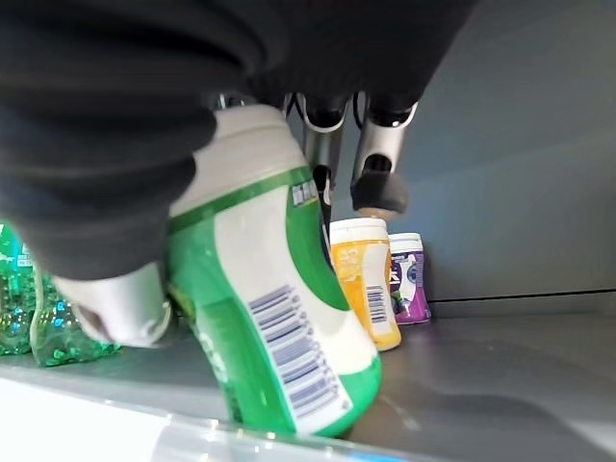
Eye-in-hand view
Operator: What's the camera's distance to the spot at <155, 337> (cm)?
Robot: 8.4
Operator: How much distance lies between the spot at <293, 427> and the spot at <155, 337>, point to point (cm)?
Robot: 4.4
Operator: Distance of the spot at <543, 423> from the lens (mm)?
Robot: 82
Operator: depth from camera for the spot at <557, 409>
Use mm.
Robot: 89
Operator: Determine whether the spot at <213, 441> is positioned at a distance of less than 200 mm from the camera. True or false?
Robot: True.
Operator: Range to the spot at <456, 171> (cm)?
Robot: 32.7
